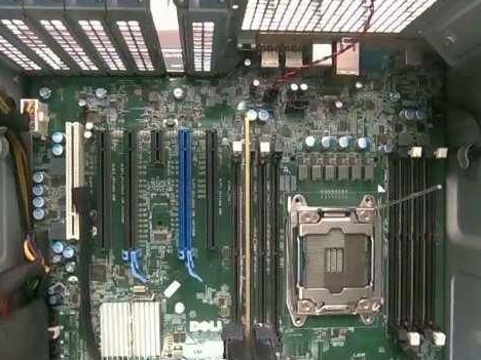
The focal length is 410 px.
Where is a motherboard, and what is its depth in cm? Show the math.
Position in the image: (224, 154)
Edge pixels: (49, 232), (443, 217)
Apparent size = √((443 − 49)² + (232 − 217)²) = 394 px
Physical size ≈ 30.9 cm
Depth = focal length × physical size ÷ apparent size = 410 × 30.9 ÷ 394 = 32.2 cm
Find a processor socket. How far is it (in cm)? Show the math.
Position in the image: (332, 241)
Edge pixels: (333, 207), (335, 314)
Apparent size = √((335 − 333)² + (314 − 207)²) = 107 px
Physical size ≈ 8.3 cm
Depth = focal length × physical size ÷ apparent size = 410 × 8.3 ÷ 107 = 31.8 cm
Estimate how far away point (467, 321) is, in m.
0.301
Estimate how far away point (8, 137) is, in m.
0.276
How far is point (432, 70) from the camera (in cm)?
32.4
